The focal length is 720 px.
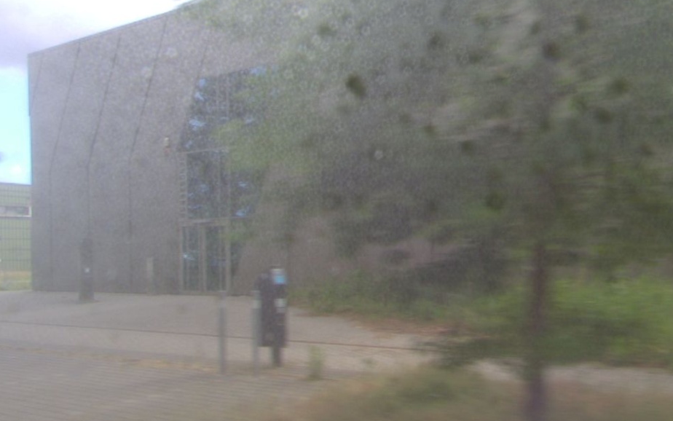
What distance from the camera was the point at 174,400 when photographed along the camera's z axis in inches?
329

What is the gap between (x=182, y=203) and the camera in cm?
2708

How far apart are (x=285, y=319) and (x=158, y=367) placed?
7.17 ft

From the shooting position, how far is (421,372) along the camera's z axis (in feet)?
26.0

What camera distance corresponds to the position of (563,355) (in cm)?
382

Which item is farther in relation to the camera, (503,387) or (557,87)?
(503,387)

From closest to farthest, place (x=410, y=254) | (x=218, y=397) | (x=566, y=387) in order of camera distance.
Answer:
1. (x=410, y=254)
2. (x=566, y=387)
3. (x=218, y=397)

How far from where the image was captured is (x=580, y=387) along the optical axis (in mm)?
7066

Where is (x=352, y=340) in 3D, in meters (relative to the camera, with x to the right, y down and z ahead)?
(0.29, 2.20, 12.54)

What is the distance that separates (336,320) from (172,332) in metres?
3.40

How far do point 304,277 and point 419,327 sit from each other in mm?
9631

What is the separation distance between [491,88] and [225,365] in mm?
5982

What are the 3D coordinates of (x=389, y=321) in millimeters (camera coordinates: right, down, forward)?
(1118, 2243, 14862)

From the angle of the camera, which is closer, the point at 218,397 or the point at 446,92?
the point at 446,92

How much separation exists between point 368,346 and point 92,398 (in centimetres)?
460

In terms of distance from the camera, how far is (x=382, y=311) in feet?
52.6

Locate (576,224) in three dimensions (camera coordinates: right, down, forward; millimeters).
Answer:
(1316, 72, 3799)

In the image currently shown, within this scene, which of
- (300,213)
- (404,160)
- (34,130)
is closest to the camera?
(404,160)

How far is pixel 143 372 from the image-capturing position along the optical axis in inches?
410

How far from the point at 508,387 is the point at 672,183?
307 cm

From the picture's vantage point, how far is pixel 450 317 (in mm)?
13227

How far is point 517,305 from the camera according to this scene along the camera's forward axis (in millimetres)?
6133

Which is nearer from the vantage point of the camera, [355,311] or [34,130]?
[355,311]
